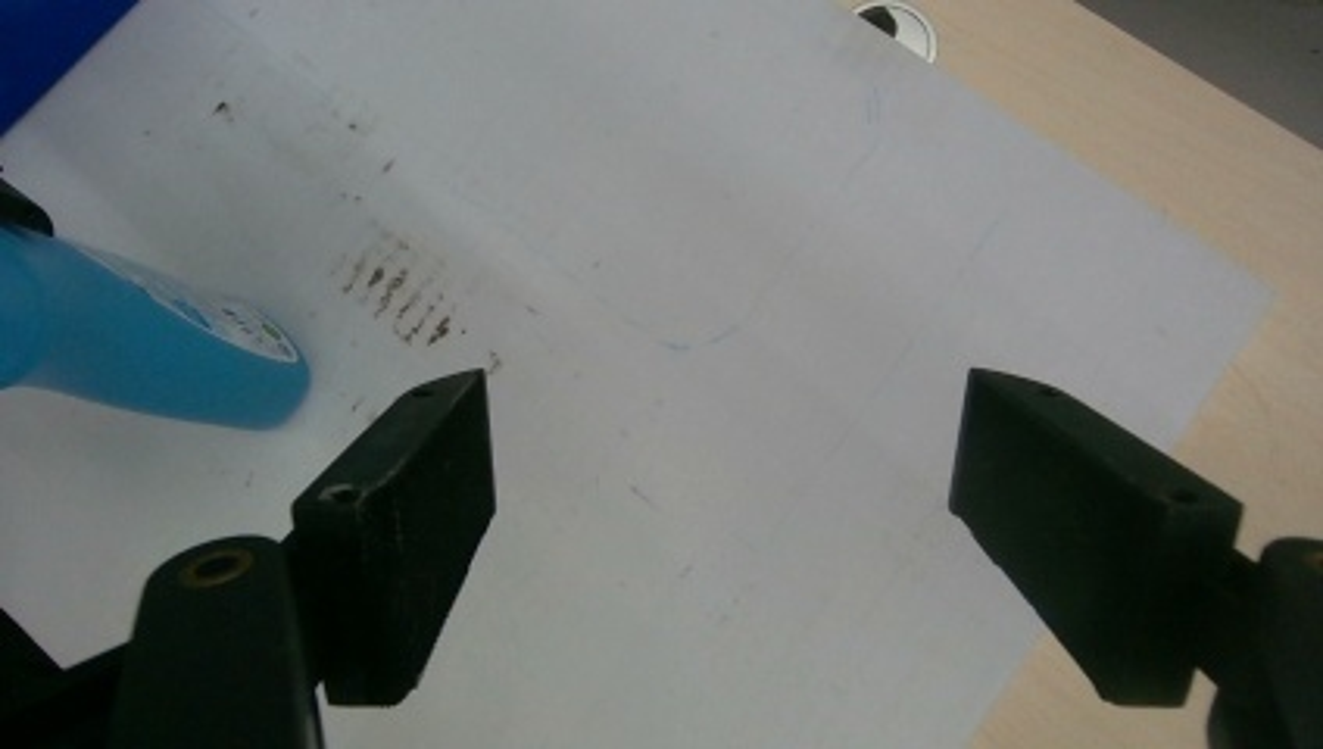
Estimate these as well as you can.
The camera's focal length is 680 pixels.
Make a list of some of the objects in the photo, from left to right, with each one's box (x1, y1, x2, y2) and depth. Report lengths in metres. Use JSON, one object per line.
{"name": "blue bottle", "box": [0, 225, 309, 428], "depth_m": 0.218}
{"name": "white paper sheet", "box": [0, 0, 1267, 749], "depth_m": 0.338}

